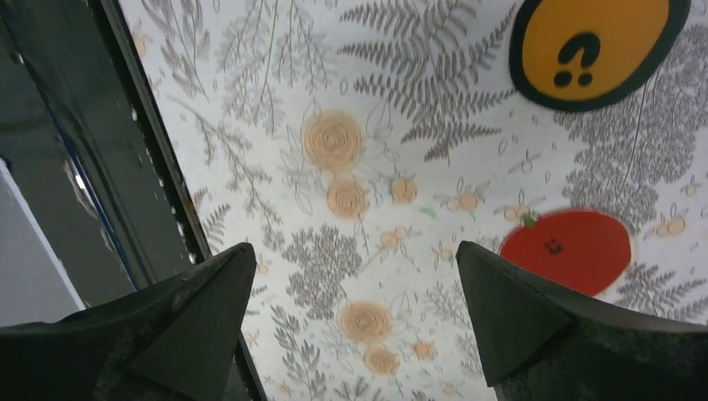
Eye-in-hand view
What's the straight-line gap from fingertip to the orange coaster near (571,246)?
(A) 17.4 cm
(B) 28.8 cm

(A) 17.4 cm

